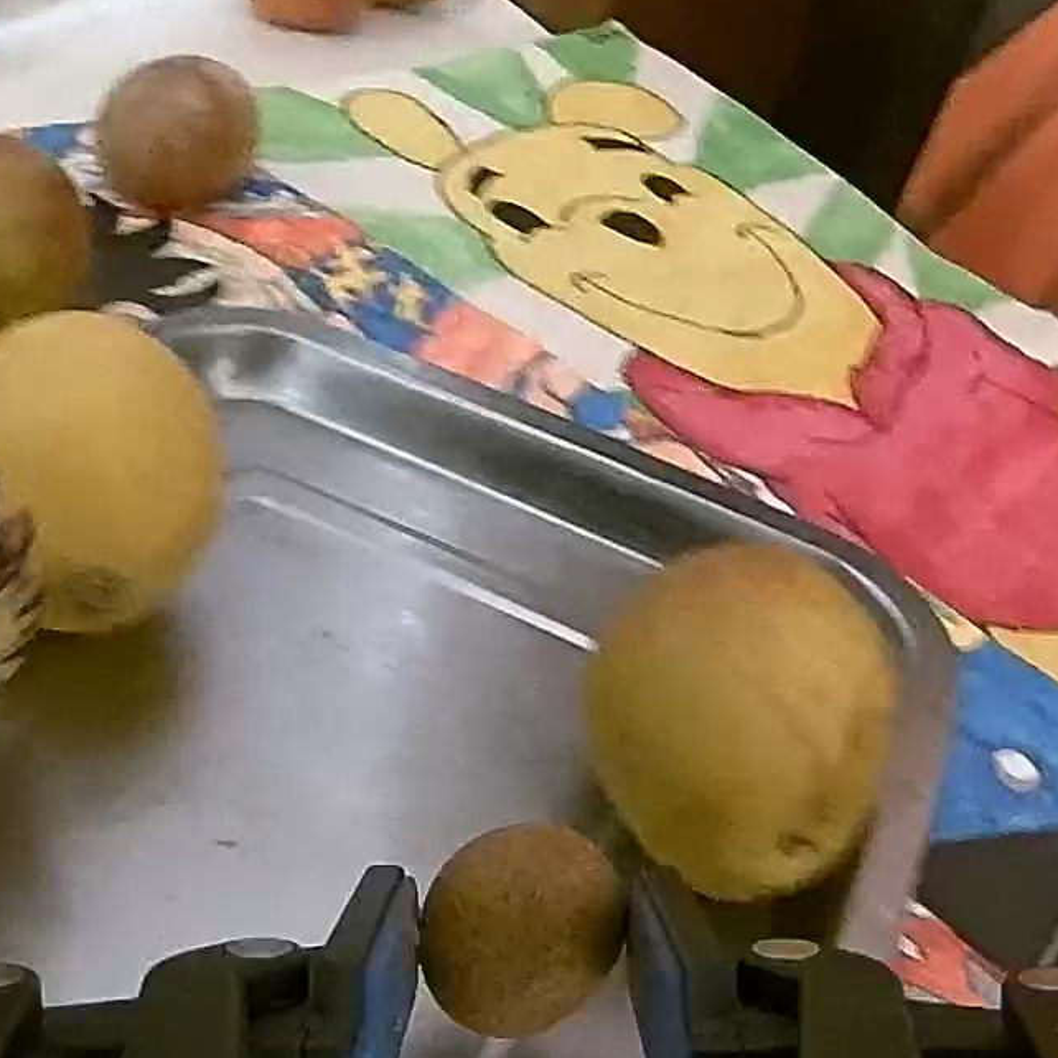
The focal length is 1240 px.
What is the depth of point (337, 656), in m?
0.231
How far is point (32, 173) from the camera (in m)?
0.244
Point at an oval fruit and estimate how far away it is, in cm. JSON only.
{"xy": [740, 691], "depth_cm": 17.9}
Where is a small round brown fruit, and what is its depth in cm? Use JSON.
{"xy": [182, 126], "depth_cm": 32.0}
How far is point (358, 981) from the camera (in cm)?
11.0
